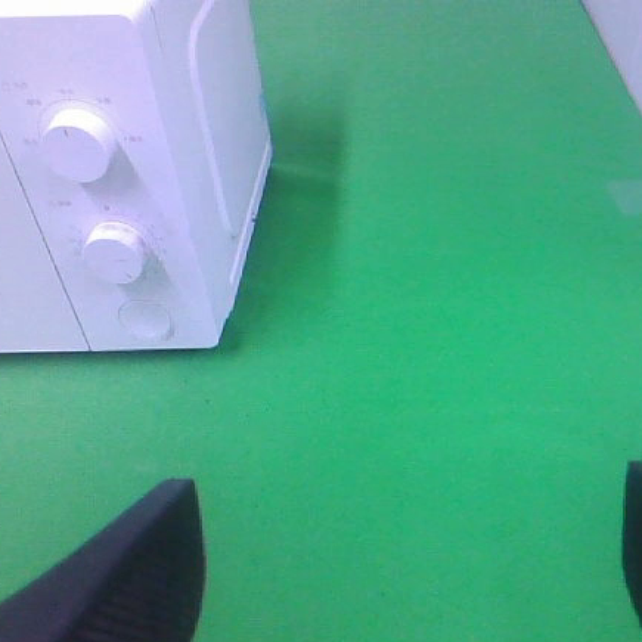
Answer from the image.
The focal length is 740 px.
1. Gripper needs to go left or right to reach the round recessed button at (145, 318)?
left
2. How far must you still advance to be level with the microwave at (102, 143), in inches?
approx. 12.6 in
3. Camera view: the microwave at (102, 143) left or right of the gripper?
left
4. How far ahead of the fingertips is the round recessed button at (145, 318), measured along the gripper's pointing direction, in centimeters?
approx. 38.1 cm
